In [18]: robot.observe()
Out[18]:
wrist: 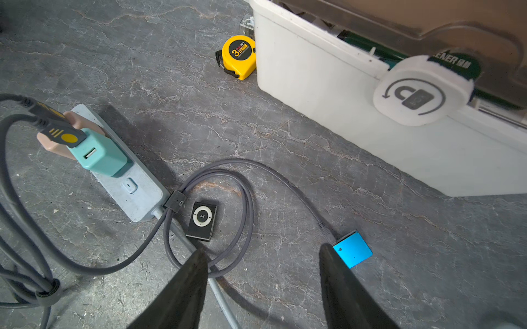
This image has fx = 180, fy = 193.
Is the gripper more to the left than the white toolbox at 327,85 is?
Yes.
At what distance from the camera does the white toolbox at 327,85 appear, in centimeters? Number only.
19.2
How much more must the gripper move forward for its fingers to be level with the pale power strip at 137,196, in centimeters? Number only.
11.1
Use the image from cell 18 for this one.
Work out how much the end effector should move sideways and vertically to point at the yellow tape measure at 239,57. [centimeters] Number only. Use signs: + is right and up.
[-3.3, +9.2]
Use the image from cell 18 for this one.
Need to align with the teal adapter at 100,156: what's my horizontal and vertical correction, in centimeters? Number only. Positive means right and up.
[-16.1, +0.8]
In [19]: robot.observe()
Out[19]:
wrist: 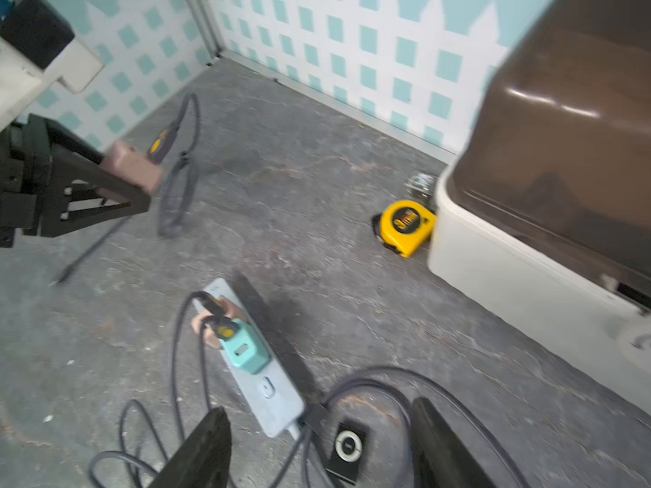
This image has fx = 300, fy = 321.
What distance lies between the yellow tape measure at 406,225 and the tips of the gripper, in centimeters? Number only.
27.9
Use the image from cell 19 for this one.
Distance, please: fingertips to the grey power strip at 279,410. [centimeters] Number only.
19.2
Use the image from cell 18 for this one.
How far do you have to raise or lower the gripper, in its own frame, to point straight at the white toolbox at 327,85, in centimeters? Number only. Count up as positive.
+6.6
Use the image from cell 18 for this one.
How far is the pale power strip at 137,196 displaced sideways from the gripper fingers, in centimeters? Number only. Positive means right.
-14.4
